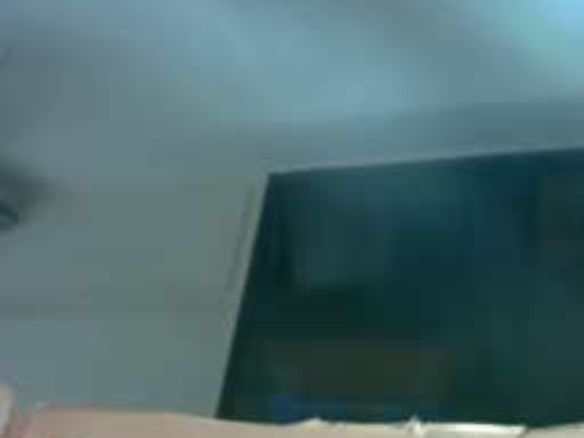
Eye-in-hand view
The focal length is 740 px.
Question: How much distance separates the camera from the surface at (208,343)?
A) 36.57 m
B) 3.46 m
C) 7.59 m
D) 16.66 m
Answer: B

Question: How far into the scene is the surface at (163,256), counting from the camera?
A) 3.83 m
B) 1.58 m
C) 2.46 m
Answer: A

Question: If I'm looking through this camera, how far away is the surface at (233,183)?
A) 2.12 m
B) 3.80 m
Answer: B

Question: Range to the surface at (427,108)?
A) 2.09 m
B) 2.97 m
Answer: B

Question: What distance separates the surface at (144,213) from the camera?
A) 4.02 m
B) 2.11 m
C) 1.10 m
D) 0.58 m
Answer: A

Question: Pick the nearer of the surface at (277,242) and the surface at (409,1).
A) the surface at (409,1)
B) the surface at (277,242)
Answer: A

